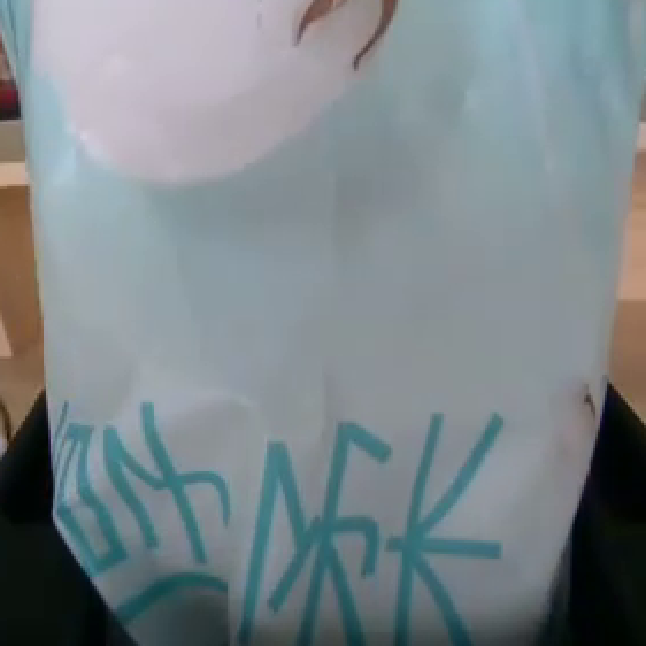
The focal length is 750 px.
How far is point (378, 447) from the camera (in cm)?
7.0
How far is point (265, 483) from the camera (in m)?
0.071
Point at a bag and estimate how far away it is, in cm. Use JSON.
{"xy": [334, 88], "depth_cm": 6.3}
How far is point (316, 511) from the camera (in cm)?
7.1
